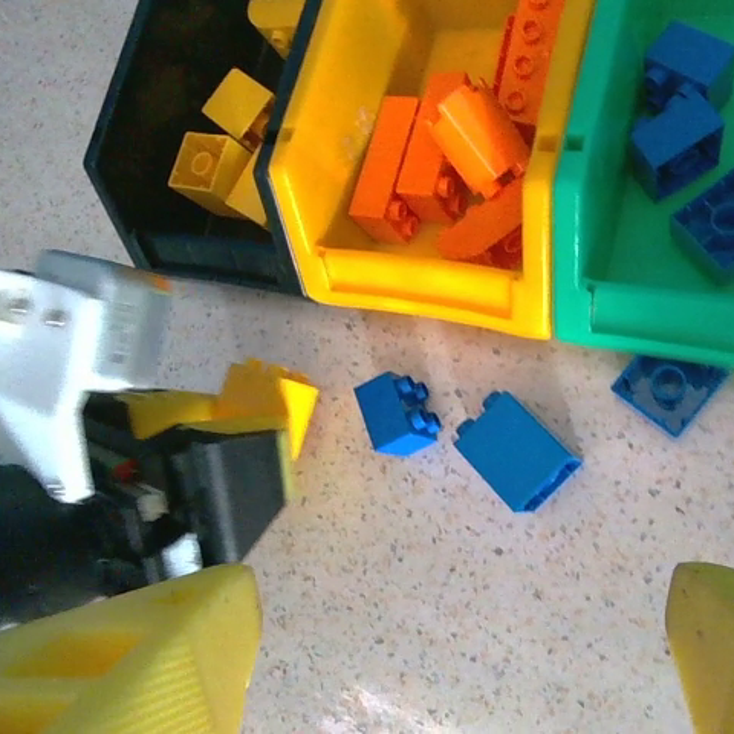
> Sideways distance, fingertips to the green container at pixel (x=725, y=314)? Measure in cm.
right 9.3 cm
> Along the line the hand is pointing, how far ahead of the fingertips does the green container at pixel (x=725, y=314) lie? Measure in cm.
about 12.8 cm
